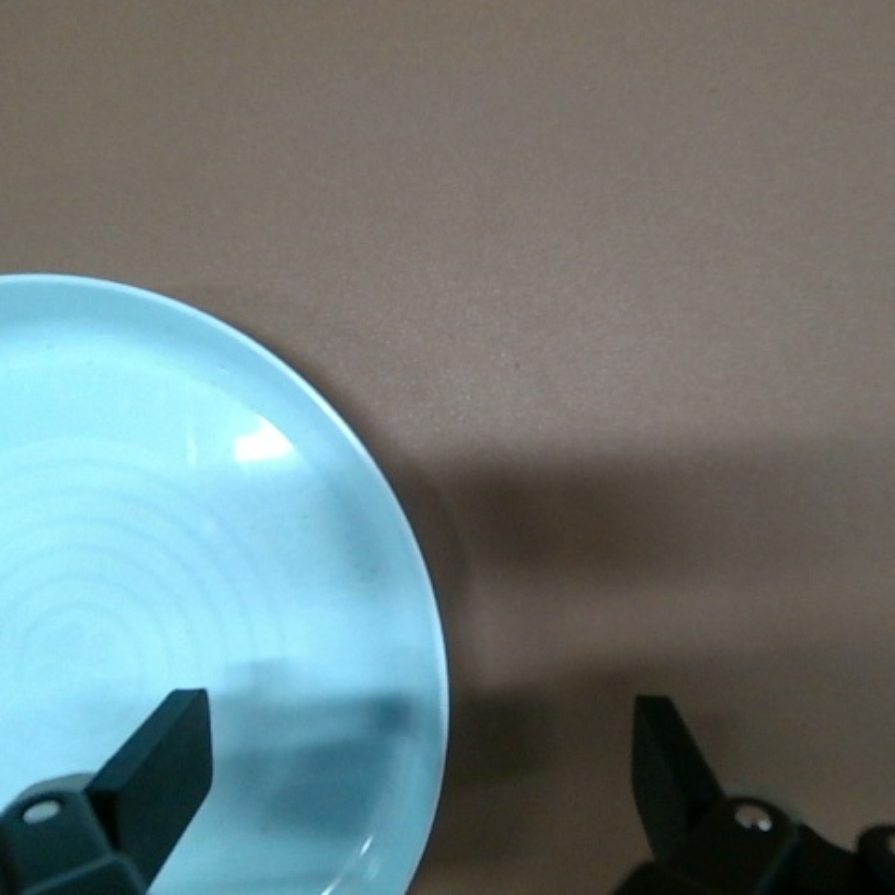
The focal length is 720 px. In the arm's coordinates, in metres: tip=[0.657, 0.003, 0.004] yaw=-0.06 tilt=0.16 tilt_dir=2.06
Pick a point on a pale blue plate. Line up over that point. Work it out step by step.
Pale blue plate: at (125, 511)
Spot straight below the gripper: (429, 712)
Offset right in the picture ≈ -0.074 m
Offset up in the picture ≈ 0.046 m
Picture right, in the arm's axes = (cos(yaw), sin(yaw)) = (cos(-0.06), sin(-0.06)) = (0.998, -0.060)
Picture up, in the arm's axes = (-sin(yaw), cos(yaw)) = (0.060, 0.998)
Move = offset right * picture right + offset up * picture up = -0.074 * (0.998, -0.060) + 0.046 * (0.060, 0.998) = (-0.071, 0.050) m
New position = tip + move = (0.657, 0.003) + (-0.071, 0.050) = (0.586, 0.053) m
Distance to move = sqrt((-0.071)^2 + 0.050^2) = 0.087 m
Lined up before the move (within 0.02 m)? 0.087 >= 0.02, so no
